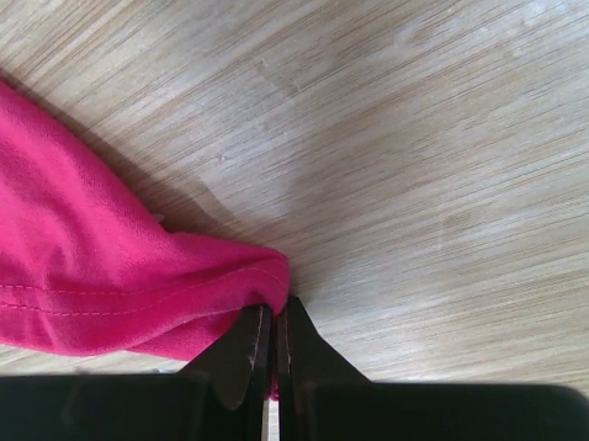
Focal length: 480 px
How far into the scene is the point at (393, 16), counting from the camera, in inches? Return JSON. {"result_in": 3.7}
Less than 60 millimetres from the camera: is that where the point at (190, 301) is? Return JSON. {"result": false}
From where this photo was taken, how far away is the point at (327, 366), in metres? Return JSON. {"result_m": 0.088}
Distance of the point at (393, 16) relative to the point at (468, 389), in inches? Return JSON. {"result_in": 3.2}
